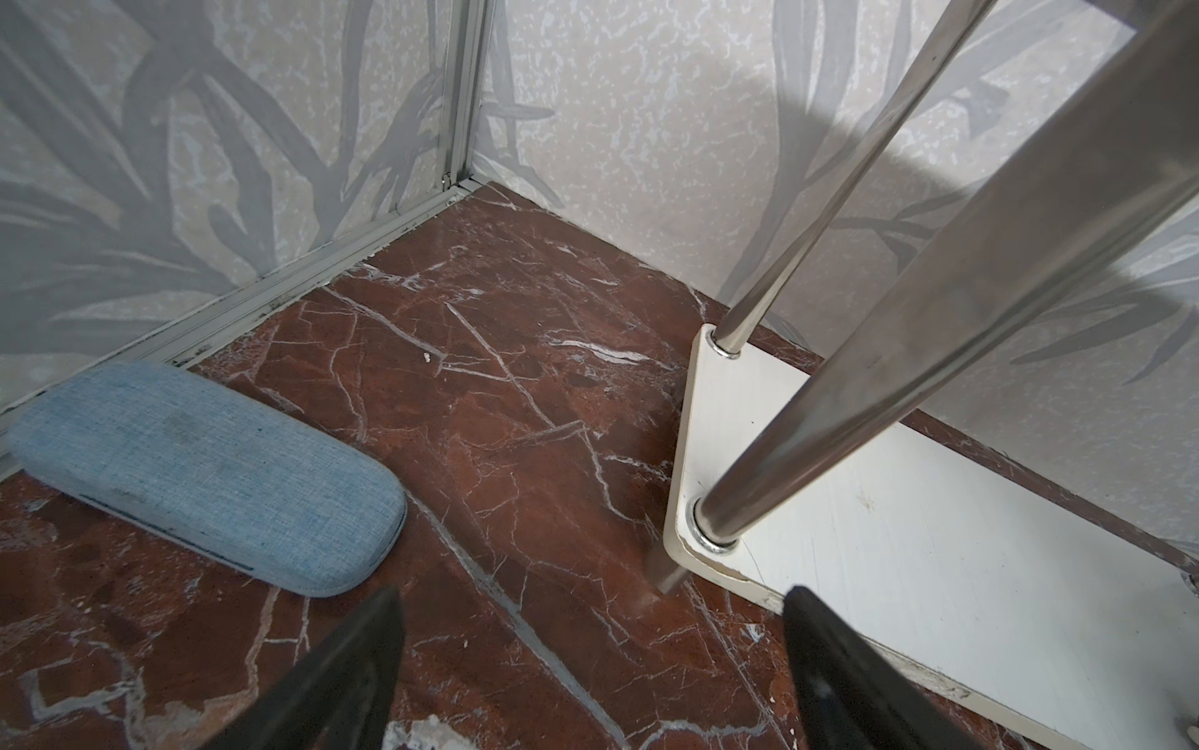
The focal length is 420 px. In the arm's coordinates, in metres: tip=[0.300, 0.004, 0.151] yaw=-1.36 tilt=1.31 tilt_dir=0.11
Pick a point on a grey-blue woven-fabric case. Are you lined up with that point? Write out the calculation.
Grey-blue woven-fabric case: pixel (143, 439)
Going straight down, the gripper lands at: (475, 738)
Error right in the picture ≈ -0.166 m
Error up in the picture ≈ 0.083 m
Picture right, in the arm's axes = (cos(yaw), sin(yaw)) = (cos(-1.36), sin(-1.36)) = (0.209, -0.978)
Picture up, in the arm's axes = (-sin(yaw), cos(yaw)) = (0.978, 0.209)
Move = error right × picture right + error up × picture up = -0.166 × (0.209, -0.978) + 0.083 × (0.978, 0.209) = (0.046, 0.180) m
Goal = tip + move = (0.300, 0.004) + (0.046, 0.180) = (0.346, 0.184) m
Length of the move = √(0.046² + 0.180²) = 0.186 m
Lined up (within 0.02 m)? 0.186 ≥ 0.02, so no
